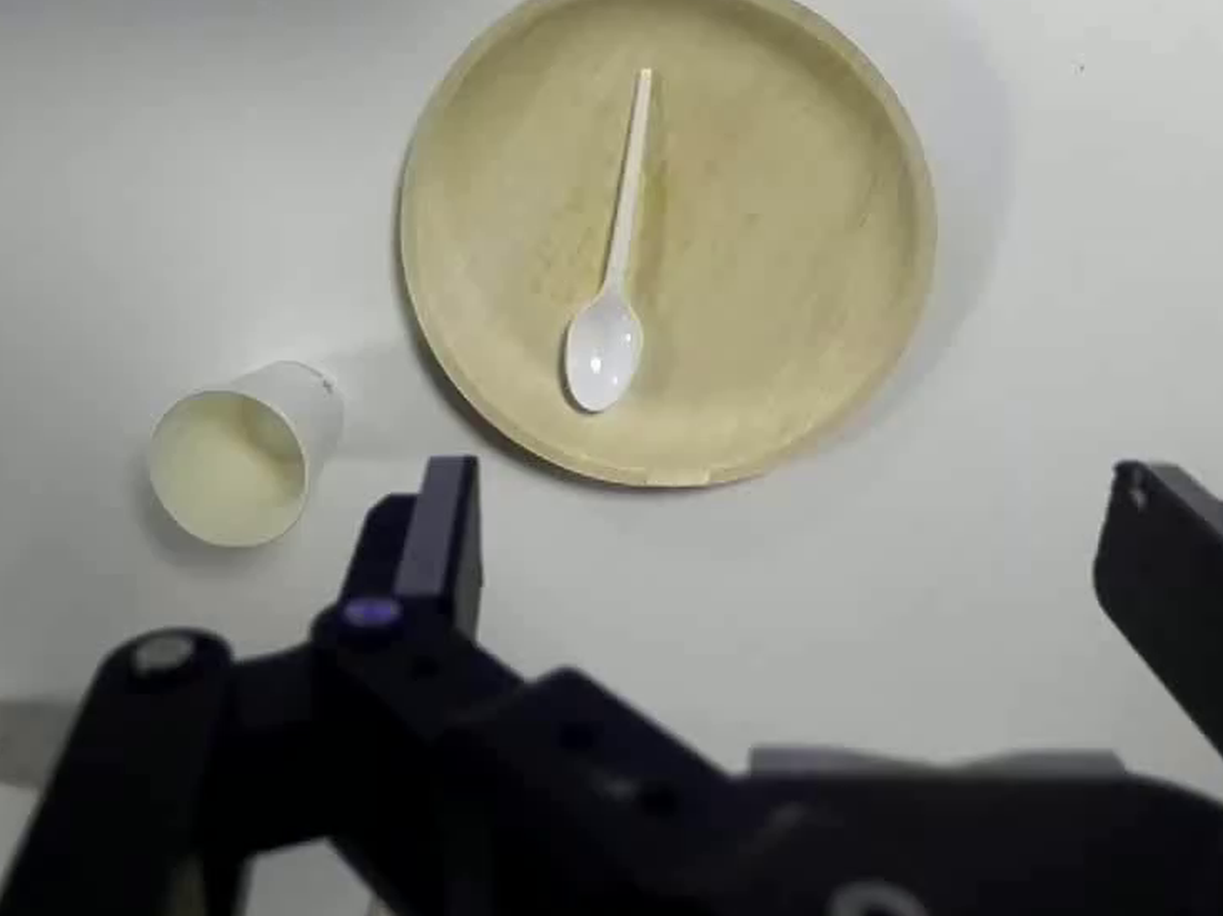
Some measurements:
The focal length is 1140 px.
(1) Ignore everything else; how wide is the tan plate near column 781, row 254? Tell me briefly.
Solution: Probably around 244 mm.
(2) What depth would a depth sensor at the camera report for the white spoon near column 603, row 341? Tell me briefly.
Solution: I'd say 561 mm.
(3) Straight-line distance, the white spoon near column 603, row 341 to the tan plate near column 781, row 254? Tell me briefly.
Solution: Somewhere around 96 mm.
